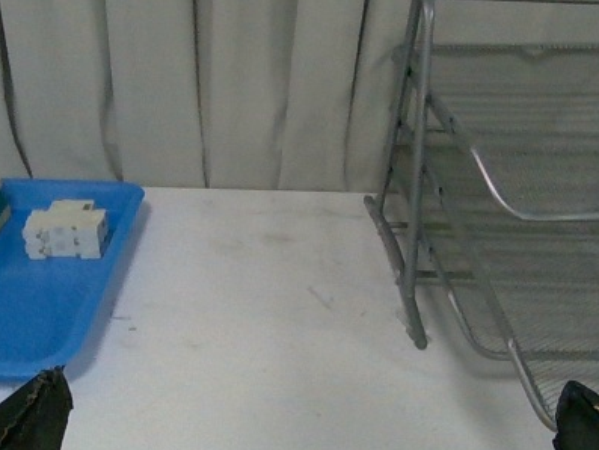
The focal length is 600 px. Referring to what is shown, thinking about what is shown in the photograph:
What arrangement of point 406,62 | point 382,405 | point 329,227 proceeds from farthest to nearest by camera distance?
point 329,227 > point 406,62 > point 382,405

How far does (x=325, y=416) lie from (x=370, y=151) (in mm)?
384

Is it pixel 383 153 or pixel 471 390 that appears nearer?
pixel 471 390

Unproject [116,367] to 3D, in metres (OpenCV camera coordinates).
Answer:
(-0.147, 0.115, 0.471)

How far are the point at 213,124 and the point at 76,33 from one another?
18.1 cm

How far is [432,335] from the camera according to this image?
546 mm

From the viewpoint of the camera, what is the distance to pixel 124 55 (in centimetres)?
65.7

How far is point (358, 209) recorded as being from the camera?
763 mm

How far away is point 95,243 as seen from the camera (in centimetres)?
60.3

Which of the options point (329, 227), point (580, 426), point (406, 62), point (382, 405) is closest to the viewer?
point (580, 426)

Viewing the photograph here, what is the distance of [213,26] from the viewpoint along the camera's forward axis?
2.130 ft

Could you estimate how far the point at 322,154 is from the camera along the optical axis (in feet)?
2.443

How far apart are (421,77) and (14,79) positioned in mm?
453

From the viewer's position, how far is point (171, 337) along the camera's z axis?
51.2 centimetres

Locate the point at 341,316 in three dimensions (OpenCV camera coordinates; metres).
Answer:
(0.038, 0.085, 0.561)

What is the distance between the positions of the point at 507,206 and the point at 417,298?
0.220m

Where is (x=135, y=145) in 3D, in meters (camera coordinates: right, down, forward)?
(-0.200, -0.096, 0.721)

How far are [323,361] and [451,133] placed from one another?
0.683ft

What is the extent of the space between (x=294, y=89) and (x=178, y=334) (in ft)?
1.047

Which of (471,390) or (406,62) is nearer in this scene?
(471,390)

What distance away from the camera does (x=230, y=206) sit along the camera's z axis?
74.3 cm

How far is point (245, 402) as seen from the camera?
45.2 cm

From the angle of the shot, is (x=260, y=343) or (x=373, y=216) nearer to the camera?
(x=260, y=343)
